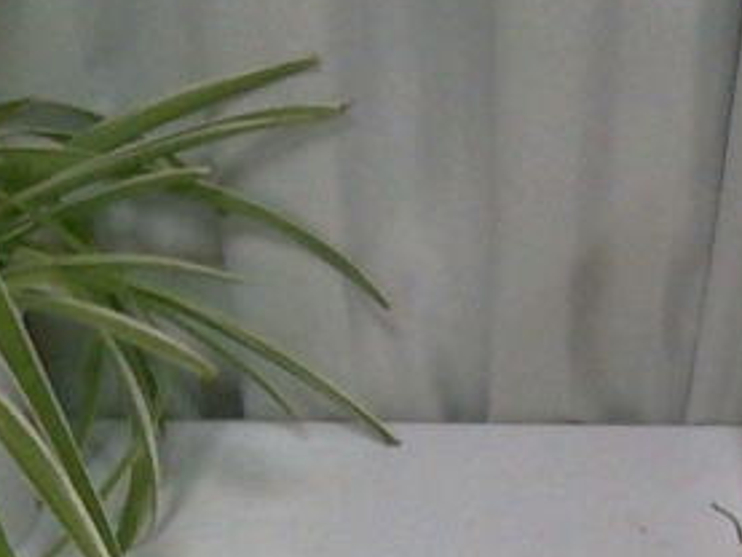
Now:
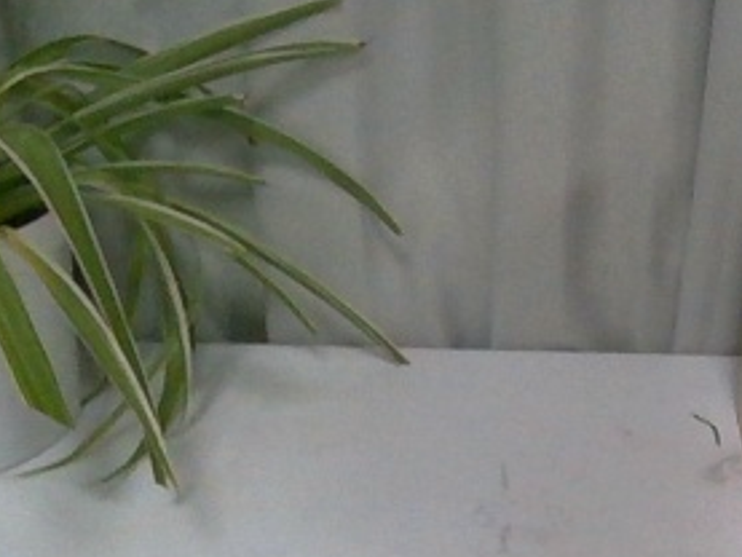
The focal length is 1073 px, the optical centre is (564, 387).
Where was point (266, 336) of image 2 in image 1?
[243, 411]
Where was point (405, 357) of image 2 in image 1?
[395, 436]
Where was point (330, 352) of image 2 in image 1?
[313, 429]
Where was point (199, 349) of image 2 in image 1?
[170, 434]
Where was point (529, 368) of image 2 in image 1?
[529, 444]
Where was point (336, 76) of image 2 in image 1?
[314, 140]
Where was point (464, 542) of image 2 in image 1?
out of view
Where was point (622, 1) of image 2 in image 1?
[638, 60]
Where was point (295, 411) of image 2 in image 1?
[276, 505]
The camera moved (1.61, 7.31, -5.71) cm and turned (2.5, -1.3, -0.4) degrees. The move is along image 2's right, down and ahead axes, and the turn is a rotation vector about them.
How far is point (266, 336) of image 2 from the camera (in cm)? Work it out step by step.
In image 1: (243, 411)
Lens distortion: small
Without the rotation = (243, 411) rotated by (-2.5, 1.3, 0.4) degrees = (268, 455)
Shift in y = 455 − 336 = 119 px
Pixels from centre = 455 − 387 = 68 px
Depth = (focal length × move down − pixels from centre × move ahead) ÷ shift = (1073 × 7.31 − 68 × (-5.71)) ÷ 119 = (7843.63 − (-388.28)) ÷ 119 = 8231.91 ÷ 119 = 69.2 cm
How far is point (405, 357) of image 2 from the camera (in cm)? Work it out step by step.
In image 1: (395, 436)
Lens distortion: small
Without the rotation = (395, 436) rotated by (-2.5, 1.3, 0.4) degrees = (419, 482)
Shift in y = 482 − 357 = 125 px
Pixels from centre = 482 − 387 = 95 px
Depth = (focal length × move down − pixels from centre × move ahead) ÷ shift = (1073 × 7.31 − 95 × (-5.71)) ÷ 125 = (7843.63 − (-542.45)) ÷ 125 = 8386.08 ÷ 125 = 67.1 cm
